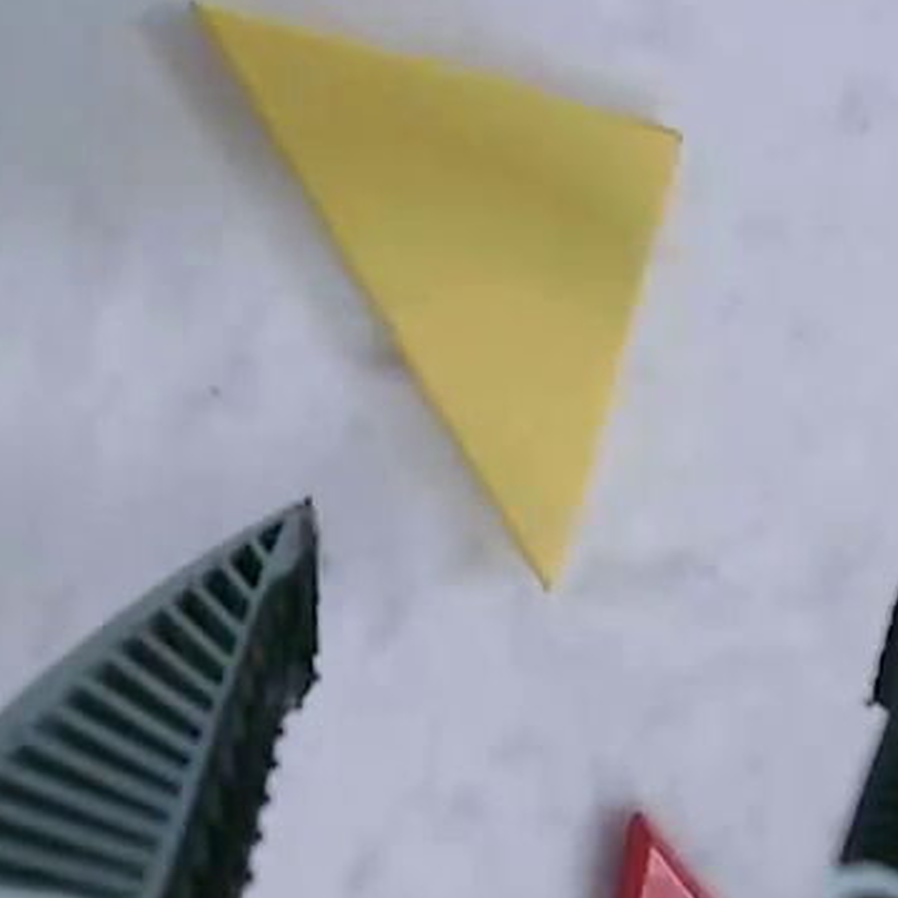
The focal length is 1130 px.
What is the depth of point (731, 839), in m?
0.182
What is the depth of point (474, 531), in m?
0.170
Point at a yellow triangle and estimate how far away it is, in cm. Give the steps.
Location: (459, 258)
Opposite edges: (367, 299), (653, 123)
Size in pixels = √((653 - 367)² + (299 - 123)²) = 336 px
Real size ≈ 4.8 cm
Depth = focal length · real size / size in pixels = 1130 · 4.8 / 336 = 16.1 cm
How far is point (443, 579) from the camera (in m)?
0.171
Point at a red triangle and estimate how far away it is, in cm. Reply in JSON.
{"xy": [664, 894], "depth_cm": 17.4}
